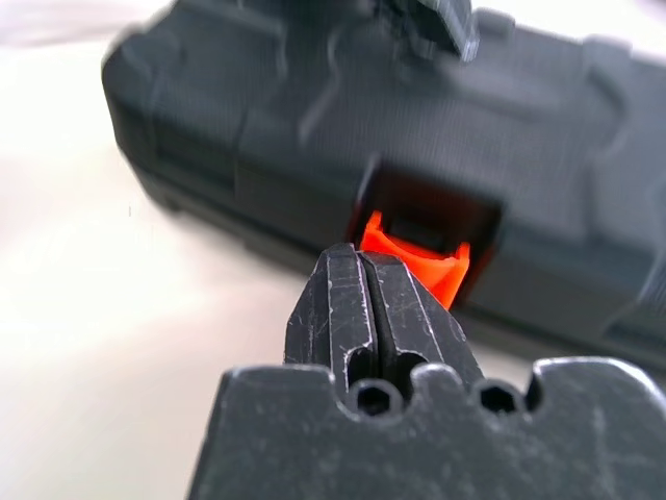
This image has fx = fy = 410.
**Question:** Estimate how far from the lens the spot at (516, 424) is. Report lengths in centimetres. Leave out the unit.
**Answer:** 4.3

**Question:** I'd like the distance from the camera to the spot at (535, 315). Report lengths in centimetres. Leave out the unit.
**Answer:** 12.1

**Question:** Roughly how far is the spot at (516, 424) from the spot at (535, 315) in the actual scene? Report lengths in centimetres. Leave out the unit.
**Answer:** 8.7

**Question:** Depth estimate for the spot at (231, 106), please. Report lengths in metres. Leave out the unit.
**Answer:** 0.124

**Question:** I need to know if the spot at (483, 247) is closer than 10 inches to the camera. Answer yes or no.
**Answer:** Yes

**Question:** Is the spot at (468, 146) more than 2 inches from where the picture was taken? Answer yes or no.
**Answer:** Yes

